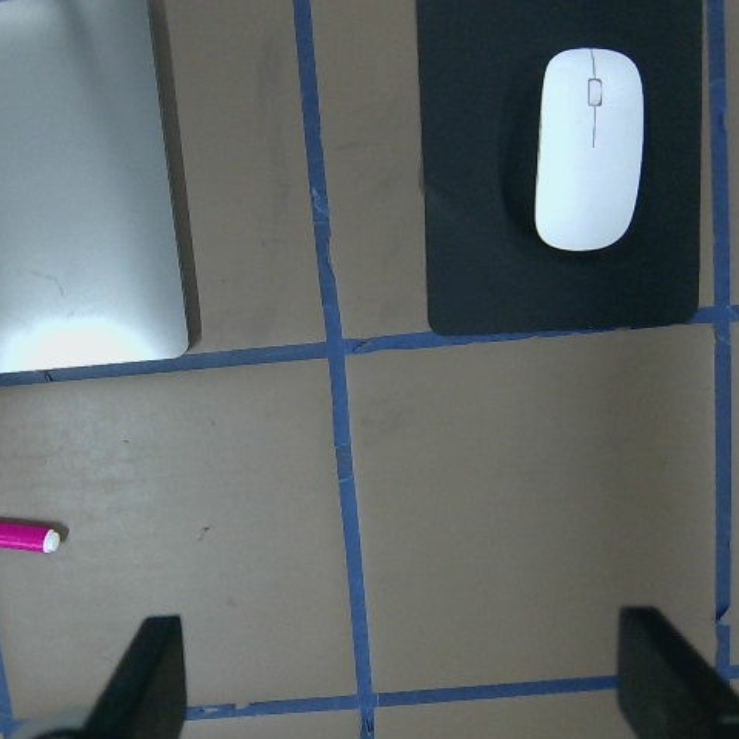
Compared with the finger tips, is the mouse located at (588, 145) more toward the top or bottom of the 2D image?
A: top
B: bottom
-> A
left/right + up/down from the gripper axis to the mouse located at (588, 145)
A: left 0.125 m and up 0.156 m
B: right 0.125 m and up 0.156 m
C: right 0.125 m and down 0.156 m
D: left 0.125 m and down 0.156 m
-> B
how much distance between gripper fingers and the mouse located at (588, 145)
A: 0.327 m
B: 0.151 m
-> A
